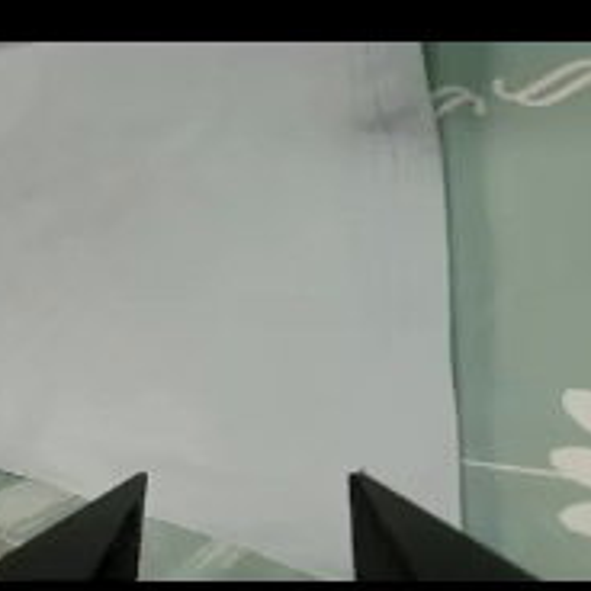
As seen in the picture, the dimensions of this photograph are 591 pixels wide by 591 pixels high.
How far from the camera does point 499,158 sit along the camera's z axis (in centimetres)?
21.3

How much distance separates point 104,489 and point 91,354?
0.307ft

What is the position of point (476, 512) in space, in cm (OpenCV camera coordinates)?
(6.6, 7.9, 26.9)

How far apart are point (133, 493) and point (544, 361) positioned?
0.13 meters

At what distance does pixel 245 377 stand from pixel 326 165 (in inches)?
4.09

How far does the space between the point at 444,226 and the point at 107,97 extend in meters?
0.15

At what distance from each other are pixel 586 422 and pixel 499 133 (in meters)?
0.09

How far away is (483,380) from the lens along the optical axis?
0.792 ft

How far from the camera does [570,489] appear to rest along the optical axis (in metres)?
0.24

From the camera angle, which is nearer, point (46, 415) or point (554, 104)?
point (554, 104)

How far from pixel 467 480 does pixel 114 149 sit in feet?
0.62

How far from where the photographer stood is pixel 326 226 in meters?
0.25

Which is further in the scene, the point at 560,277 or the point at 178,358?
the point at 178,358

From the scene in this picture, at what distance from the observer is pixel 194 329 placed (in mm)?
314

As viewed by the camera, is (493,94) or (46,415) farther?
(46,415)

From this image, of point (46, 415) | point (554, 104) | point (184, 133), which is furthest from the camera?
point (46, 415)

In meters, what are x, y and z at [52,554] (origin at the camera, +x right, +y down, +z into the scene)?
(-0.046, 0.049, 0.134)

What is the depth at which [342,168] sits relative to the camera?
24.2 centimetres

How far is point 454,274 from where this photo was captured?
233 millimetres

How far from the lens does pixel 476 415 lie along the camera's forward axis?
0.25 meters

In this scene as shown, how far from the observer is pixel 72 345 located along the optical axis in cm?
37.1

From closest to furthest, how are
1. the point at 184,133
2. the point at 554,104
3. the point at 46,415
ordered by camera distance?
the point at 554,104 < the point at 184,133 < the point at 46,415

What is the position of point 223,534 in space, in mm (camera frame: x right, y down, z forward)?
(-36, 121, 362)
